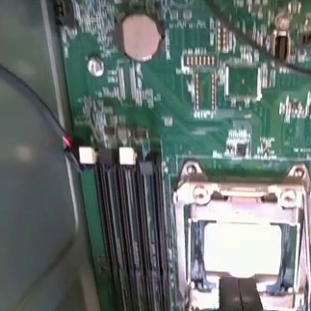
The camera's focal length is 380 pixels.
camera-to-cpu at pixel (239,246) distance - 0.20 m.
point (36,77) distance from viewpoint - 0.18 m.
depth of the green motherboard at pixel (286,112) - 0.18 m.
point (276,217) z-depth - 0.19 m.
